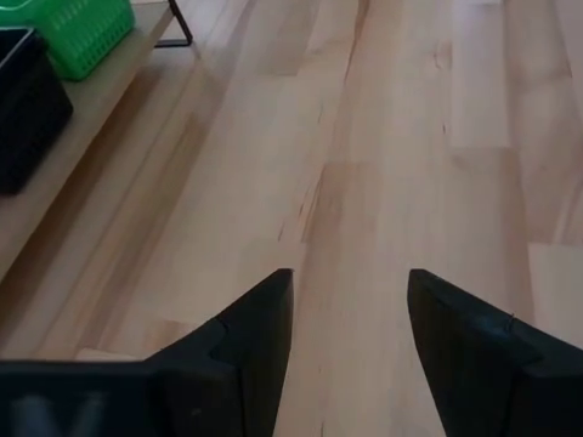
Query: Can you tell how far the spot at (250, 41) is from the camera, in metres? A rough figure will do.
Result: It's roughly 0.43 metres from the lens.
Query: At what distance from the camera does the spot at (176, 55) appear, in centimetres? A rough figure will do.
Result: About 44 centimetres from the camera.
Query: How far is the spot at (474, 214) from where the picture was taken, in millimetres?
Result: That's 254 millimetres.
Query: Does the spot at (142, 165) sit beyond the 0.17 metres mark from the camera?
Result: Yes
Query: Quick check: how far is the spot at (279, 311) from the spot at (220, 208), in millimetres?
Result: It comes to 231 millimetres.
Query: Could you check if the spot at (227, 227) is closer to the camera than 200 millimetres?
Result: No
